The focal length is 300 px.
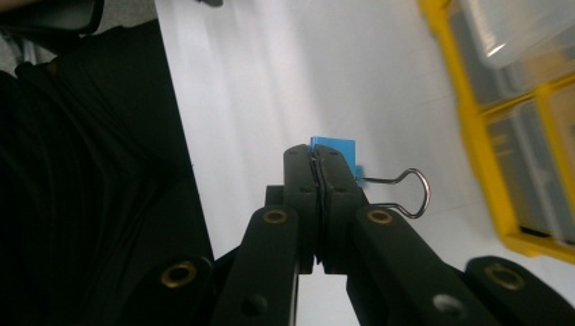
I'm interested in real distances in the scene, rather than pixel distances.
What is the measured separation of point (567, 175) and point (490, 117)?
0.092 metres

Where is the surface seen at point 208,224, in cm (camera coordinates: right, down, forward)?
(-9.3, 7.3, 34.6)

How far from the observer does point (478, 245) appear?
31.3 cm

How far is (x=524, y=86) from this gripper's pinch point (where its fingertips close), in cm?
19.9

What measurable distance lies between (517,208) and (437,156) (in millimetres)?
86

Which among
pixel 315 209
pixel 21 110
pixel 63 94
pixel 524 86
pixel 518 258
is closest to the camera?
pixel 315 209

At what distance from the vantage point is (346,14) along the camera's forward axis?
1.134 feet

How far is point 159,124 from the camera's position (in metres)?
0.439

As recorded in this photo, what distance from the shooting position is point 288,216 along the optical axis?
0.075 m

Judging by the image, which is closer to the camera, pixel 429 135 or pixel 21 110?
pixel 429 135

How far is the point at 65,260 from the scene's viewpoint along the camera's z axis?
0.377m

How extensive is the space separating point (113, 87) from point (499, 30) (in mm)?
466

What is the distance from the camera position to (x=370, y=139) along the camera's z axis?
13.13 inches

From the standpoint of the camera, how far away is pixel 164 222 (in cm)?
43.9

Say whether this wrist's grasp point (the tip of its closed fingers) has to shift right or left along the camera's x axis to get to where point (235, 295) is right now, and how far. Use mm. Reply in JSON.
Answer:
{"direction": "left", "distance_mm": 18}

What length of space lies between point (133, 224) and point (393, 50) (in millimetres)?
420

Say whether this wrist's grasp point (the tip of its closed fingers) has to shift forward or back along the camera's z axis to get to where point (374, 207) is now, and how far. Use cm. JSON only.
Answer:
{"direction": "back", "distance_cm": 3.3}

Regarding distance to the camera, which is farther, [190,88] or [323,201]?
[190,88]

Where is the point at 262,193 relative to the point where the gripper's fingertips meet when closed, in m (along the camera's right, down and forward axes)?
(-0.037, 0.029, 0.229)

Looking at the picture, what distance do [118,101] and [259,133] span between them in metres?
0.238

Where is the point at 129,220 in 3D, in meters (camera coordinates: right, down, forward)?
(-0.228, 0.084, 0.425)

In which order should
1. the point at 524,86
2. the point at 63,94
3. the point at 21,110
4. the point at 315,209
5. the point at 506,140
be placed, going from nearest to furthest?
the point at 315,209
the point at 524,86
the point at 506,140
the point at 21,110
the point at 63,94

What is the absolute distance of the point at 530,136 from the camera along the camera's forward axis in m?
0.222

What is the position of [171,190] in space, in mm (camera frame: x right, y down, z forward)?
(-179, 43, 457)

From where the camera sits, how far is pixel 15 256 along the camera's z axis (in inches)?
13.51

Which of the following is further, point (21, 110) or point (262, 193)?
point (21, 110)

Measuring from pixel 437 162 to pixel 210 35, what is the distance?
0.999ft
